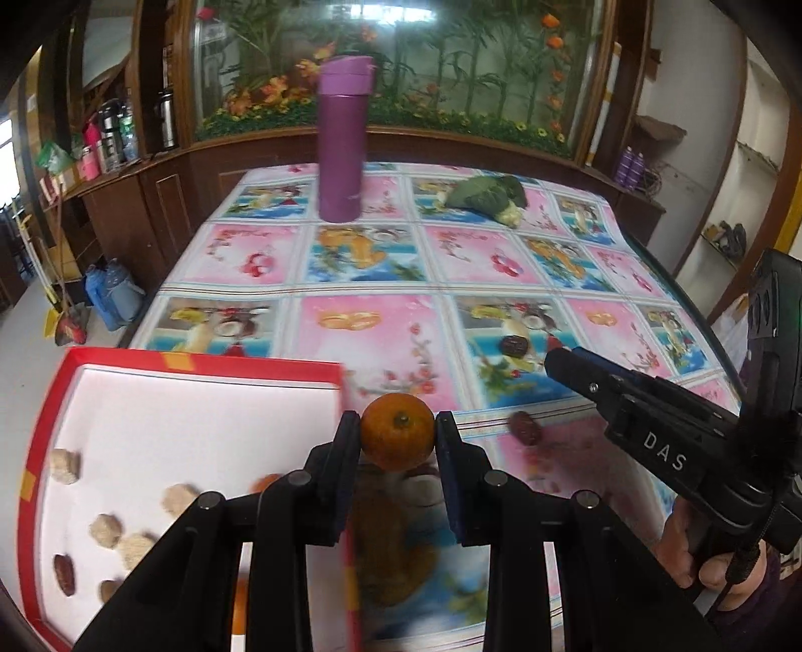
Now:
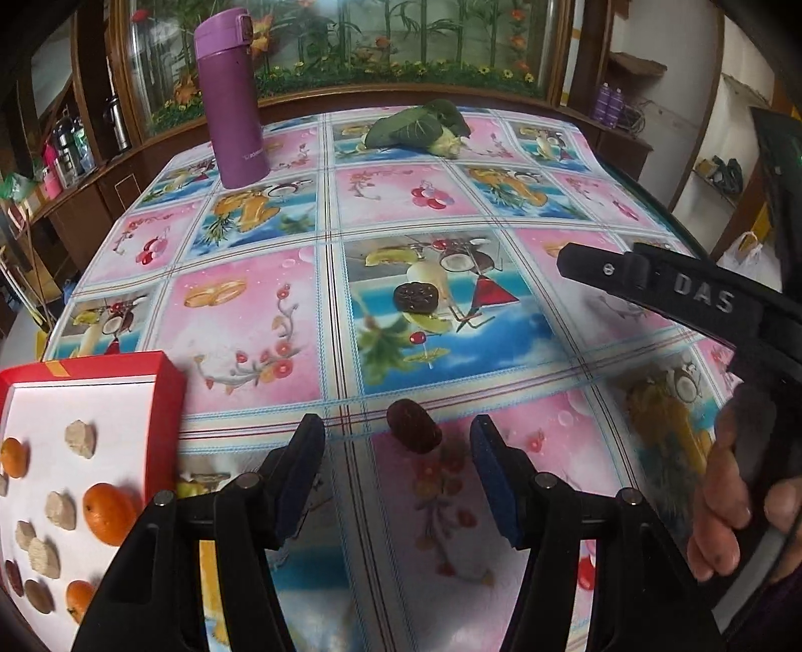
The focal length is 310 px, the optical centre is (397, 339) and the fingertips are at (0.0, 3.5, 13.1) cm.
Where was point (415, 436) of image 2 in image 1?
[528, 435]
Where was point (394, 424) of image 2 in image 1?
[515, 427]
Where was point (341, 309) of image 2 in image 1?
[462, 348]
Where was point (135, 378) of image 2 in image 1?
[301, 383]
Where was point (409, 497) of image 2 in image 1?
[523, 473]
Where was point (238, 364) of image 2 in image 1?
[389, 381]
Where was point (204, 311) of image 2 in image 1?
[342, 333]
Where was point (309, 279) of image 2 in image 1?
[433, 322]
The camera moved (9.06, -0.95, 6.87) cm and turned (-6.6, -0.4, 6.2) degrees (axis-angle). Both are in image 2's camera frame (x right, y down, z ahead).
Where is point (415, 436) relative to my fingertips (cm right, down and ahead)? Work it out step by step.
Match in image 1: (528, 435)
Lens distortion: too large to triangulate
Depth by eye ≈ 13.2 cm
Right of the camera ≈ 0.8 cm
Down from the camera ≈ 4.3 cm
Offset = (right, down, depth) - fingertips = (0.8, 4.3, 13.2) - (0.0, 3.5, 13.1) = (0.8, 0.8, 0.1) cm
Would closing now pinch that exact spot? yes
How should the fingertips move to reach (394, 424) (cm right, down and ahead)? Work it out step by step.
Match in image 1: (515, 427)
Lens distortion: too large to triangulate
Depth by eye ≈ 13.9 cm
Right of the camera = (x - centre x) × depth / focal length = (394 - 397) × 13.9 / 310 = -0.1 cm
Down from the camera = (y - centre y) × depth / focal length = (424 - 339) × 13.9 / 310 = 3.8 cm
Offset = (right, down, depth) - fingertips = (-0.1, 3.8, 13.9) - (0.0, 3.5, 13.1) = (-0.1, 0.3, 0.8) cm
Would closing now pinch that exact spot? maybe
